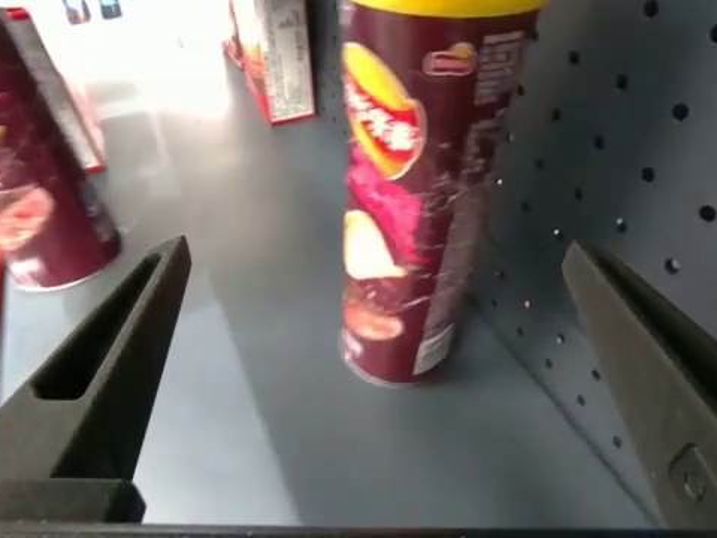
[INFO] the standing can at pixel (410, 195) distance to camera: 0.183 metres.
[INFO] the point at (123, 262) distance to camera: 0.353 metres.
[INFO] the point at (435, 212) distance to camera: 0.185 metres.
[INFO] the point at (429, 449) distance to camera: 0.261 metres.
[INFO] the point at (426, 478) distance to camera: 0.250 metres.
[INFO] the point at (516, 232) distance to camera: 0.268 metres.
